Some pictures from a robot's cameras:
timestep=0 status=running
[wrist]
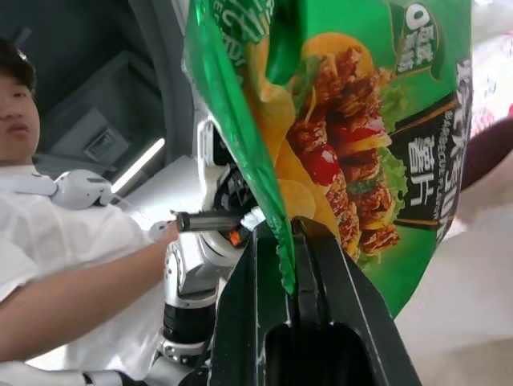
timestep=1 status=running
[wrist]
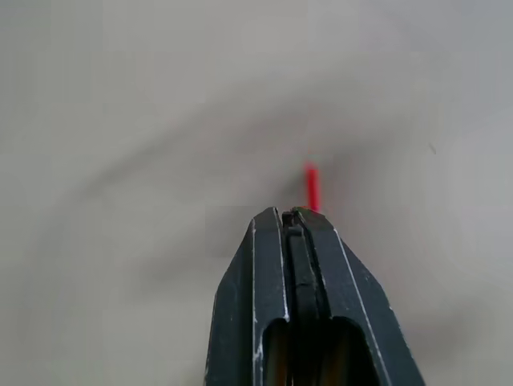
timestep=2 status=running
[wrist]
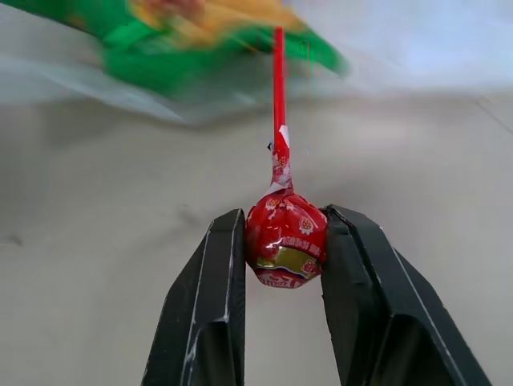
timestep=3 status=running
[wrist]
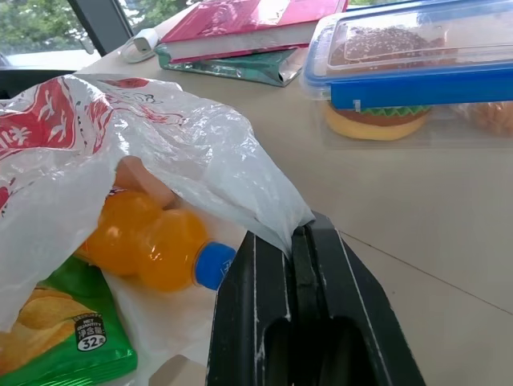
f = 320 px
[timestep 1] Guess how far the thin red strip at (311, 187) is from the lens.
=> Around 5 in
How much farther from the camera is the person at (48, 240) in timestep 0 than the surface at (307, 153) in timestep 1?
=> 18 in
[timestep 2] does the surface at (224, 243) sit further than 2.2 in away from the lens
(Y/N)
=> Y
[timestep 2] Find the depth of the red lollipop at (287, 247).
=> Around 3 in
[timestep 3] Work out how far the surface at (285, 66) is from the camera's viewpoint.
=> Around 15 in
